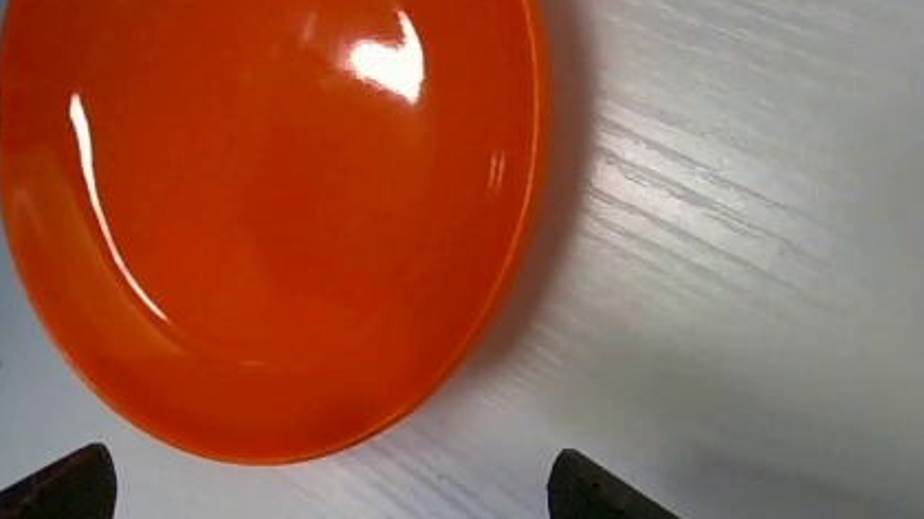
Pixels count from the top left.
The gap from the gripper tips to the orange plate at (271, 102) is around 0.091 meters.
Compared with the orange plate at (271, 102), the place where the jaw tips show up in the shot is lower.
